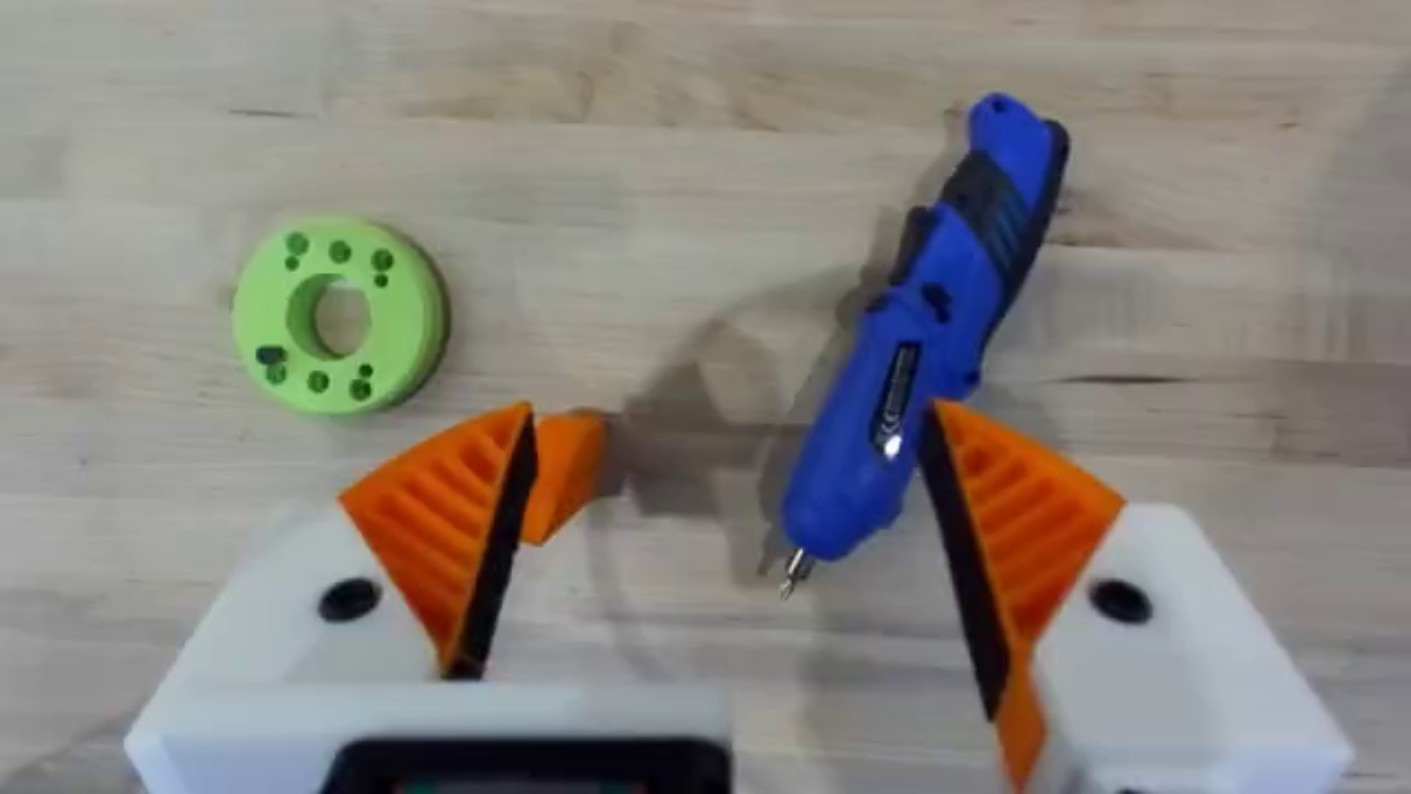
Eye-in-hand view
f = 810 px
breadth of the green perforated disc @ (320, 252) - 0.090m.
